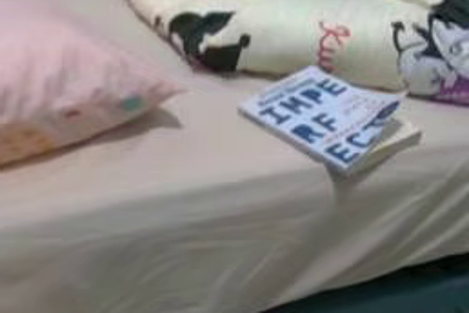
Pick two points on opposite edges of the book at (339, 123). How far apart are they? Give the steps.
Actual size ≈ 21.5 cm
Edge pixels: (256, 96), (405, 145)
Apparent size = sqrt((405 - 256)^2 + (145 - 96)^2) = 157 px
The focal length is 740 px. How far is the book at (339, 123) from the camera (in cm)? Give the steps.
Depth = focal length * actual size / apparent size = 740 * 21.5 / 157 = 101.3 cm
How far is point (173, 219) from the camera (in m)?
0.87
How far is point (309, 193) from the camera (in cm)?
90.8
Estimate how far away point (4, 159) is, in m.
0.89
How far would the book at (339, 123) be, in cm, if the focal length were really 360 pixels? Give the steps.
Depth = focal length * actual size / apparent size = 360 * 21.5 / 157 = 49.3 cm
